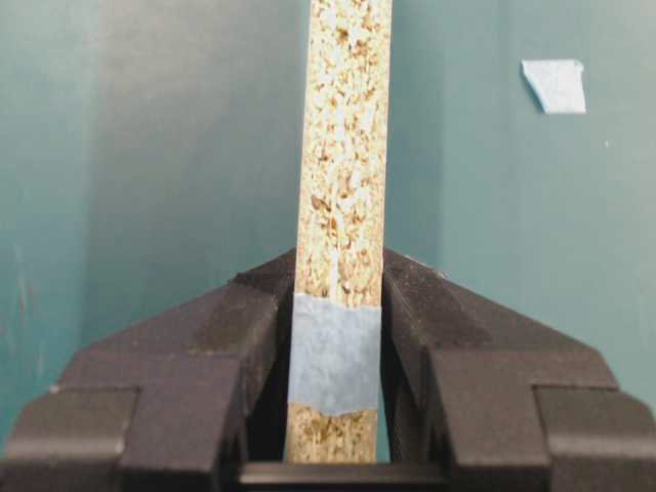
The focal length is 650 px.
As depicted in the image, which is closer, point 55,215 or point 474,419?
point 474,419

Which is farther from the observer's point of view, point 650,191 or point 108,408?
point 650,191

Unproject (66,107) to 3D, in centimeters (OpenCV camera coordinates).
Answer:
(-7.3, -3.9, 19.1)

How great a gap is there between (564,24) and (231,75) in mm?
106

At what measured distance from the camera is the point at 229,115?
0.192m

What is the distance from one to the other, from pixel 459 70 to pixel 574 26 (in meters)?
0.041

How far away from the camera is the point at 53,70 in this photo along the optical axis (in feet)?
0.633

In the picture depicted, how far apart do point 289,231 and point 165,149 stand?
0.043 m

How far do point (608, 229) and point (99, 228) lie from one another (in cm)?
14.6

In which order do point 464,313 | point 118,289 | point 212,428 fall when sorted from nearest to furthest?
point 212,428 → point 464,313 → point 118,289

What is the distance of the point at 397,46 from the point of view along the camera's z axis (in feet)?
0.658

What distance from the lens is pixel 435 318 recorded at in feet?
0.301

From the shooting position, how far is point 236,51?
196 mm

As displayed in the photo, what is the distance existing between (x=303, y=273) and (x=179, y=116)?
0.313 feet

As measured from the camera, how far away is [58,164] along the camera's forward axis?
0.186 m

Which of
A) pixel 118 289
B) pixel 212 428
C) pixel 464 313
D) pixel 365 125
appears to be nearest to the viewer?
pixel 212 428

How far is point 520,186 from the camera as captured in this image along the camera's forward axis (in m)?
0.193

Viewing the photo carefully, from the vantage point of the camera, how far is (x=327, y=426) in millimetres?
110

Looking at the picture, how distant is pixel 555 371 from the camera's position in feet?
0.244

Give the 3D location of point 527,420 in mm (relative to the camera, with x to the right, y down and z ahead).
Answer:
(22, 19, 68)

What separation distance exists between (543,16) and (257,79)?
93 millimetres

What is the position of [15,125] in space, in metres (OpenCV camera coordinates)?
(-0.087, -0.034, 0.189)
